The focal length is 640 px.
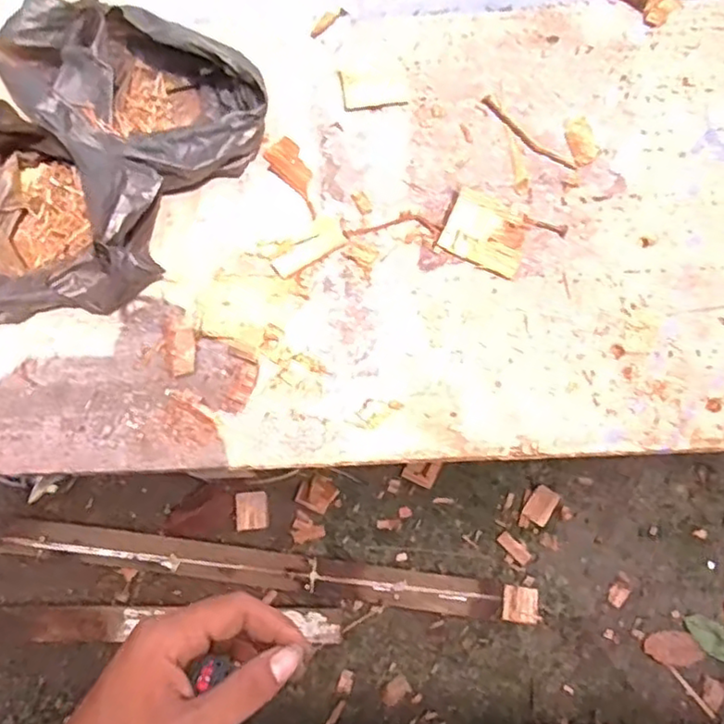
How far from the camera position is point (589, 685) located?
105.4cm

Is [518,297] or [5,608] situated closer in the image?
[518,297]

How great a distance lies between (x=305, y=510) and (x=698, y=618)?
698mm

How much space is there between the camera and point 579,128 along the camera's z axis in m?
0.542

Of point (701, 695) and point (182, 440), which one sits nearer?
point (182, 440)

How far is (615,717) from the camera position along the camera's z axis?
103.8 centimetres

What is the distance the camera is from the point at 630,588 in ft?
3.596

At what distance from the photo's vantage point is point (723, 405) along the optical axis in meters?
0.461

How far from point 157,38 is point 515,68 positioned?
0.302m

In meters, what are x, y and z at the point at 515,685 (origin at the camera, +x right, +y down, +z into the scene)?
(0.254, 0.536, 1.052)

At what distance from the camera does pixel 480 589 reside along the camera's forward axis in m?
1.086

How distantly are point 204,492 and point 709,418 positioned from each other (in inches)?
36.70

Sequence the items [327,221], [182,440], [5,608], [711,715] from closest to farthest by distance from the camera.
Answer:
[182,440] < [327,221] < [711,715] < [5,608]

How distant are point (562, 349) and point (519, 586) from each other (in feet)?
2.433

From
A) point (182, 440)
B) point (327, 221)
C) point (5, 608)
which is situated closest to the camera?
point (182, 440)

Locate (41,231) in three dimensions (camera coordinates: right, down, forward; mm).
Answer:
(-260, -105, 526)

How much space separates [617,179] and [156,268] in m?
0.374

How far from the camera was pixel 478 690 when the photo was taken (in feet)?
3.454

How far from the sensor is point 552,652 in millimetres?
1067

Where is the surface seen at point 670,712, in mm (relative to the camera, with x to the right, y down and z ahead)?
(504, 572, 1034)

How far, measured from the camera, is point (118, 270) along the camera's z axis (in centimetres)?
45.4

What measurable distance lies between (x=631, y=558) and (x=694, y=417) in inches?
29.77

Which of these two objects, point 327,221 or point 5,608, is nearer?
point 327,221
